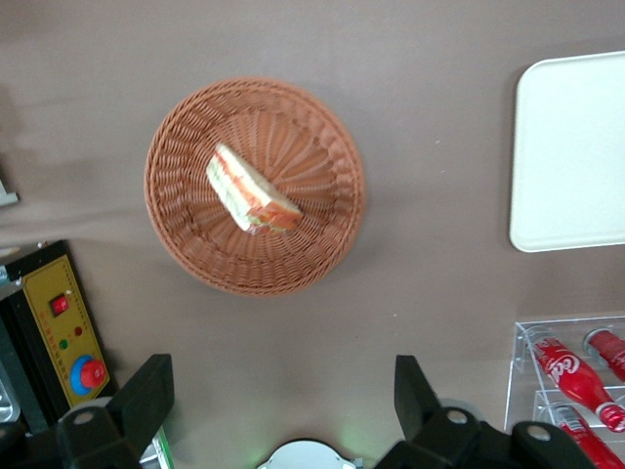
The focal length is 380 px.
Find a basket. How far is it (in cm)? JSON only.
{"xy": [187, 239], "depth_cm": 54.5}
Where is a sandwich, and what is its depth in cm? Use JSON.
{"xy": [252, 191], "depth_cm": 44.4}
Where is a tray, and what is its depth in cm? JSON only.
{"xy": [576, 147], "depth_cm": 52.5}
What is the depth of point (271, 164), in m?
0.530
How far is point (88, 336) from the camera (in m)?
0.596
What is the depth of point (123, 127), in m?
0.531
